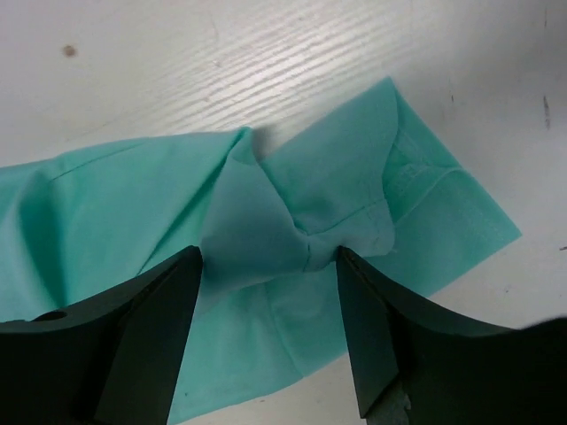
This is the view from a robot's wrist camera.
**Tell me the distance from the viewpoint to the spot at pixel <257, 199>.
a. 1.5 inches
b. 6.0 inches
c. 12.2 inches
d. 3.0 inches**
b. 6.0 inches

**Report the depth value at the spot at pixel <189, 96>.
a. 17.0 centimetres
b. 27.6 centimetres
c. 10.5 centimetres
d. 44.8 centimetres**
a. 17.0 centimetres

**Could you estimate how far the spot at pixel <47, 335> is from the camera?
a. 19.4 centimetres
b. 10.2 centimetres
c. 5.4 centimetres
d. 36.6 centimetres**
c. 5.4 centimetres

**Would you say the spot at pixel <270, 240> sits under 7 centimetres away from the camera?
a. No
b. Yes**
a. No

